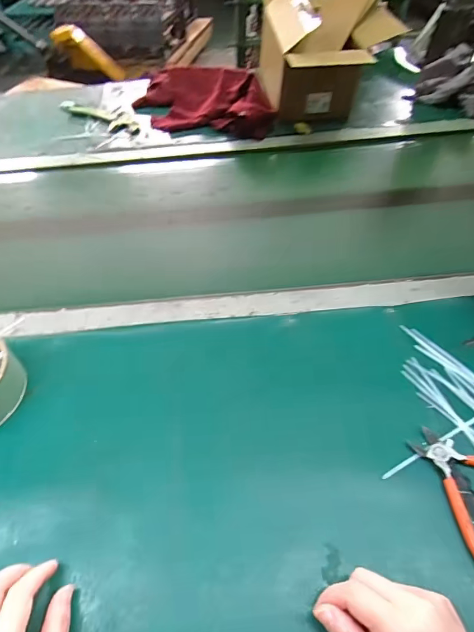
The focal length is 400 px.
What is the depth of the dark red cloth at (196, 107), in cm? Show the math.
Endpoints: (133, 104), (275, 115)
True size: about 32.9 cm
Size in the image = sqrt((275 - 133)^2 + (115 - 104)^2) = 142 px
Depth = focal length * true size / size in the image = 400 * 32.9 / 142 = 92.7 cm
